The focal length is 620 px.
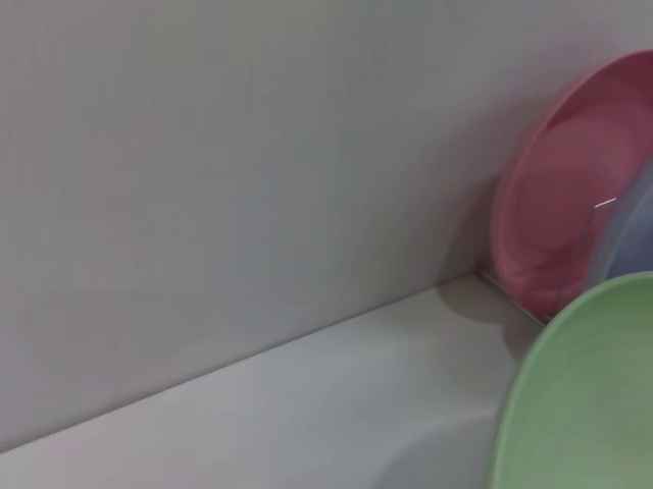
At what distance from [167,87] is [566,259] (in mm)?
317

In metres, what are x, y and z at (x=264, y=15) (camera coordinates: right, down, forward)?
(-0.027, -0.113, 0.305)

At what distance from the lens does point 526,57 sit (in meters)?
0.408

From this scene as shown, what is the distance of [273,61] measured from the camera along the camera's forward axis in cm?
32.1

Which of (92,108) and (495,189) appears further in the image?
(495,189)

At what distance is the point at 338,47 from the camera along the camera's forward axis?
334 millimetres

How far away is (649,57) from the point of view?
16.07 inches

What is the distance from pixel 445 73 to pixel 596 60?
0.140m

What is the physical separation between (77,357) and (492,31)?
1.035ft

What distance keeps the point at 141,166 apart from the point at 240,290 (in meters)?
0.115

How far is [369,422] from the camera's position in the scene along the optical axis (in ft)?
1.304

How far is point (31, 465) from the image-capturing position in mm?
376

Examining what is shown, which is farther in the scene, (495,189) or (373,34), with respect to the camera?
(495,189)

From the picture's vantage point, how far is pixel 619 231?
339 millimetres

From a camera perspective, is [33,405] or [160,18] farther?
[33,405]

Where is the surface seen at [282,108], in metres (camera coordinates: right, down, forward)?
(-0.020, -0.076, 0.338)

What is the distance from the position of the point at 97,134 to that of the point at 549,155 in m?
0.296

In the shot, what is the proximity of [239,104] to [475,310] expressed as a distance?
0.257m

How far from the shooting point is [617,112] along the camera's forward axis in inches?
17.34

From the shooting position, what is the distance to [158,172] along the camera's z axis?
0.324 meters

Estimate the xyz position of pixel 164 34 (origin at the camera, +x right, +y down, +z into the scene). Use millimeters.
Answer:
(-71, -98, 287)
